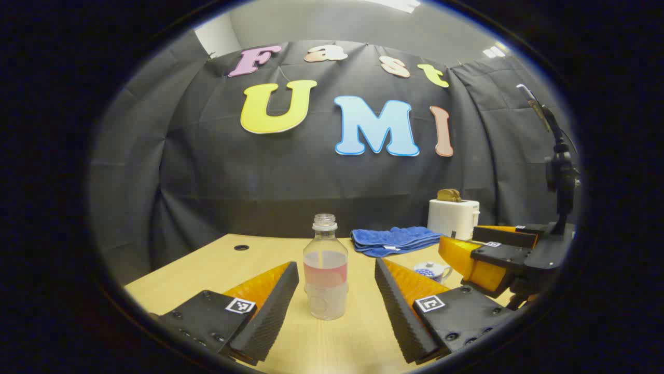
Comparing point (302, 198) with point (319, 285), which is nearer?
point (319, 285)

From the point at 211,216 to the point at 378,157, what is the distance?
764mm

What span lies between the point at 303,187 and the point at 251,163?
0.236m

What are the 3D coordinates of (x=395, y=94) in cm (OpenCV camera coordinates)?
(29.0, -49.7, 61.3)

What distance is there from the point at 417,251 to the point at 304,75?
3.082 ft

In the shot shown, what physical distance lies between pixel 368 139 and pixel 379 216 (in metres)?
0.342

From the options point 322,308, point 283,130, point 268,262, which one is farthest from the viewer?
point 283,130

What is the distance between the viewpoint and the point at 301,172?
1.949 feet

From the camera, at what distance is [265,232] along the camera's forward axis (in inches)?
23.60

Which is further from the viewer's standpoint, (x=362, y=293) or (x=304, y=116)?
(x=304, y=116)

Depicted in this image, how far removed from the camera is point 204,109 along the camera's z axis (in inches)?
22.38

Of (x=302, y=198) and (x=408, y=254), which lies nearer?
(x=408, y=254)

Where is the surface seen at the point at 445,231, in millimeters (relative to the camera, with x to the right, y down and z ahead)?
(453, 197, 533)

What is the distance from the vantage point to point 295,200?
1.956ft

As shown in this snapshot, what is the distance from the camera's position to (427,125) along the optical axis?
62.4 centimetres

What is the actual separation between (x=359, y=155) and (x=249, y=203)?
475mm

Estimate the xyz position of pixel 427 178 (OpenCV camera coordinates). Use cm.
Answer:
(40.1, -5.0, 62.3)

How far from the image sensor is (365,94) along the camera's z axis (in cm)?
60.4

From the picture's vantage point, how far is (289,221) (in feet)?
1.973

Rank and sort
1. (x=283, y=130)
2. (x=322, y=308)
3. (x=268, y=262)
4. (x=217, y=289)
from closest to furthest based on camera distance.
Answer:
(x=322, y=308) → (x=217, y=289) → (x=268, y=262) → (x=283, y=130)

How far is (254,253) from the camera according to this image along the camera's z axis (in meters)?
0.458

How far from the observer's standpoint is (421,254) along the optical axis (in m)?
0.436

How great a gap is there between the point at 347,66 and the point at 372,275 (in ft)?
3.139
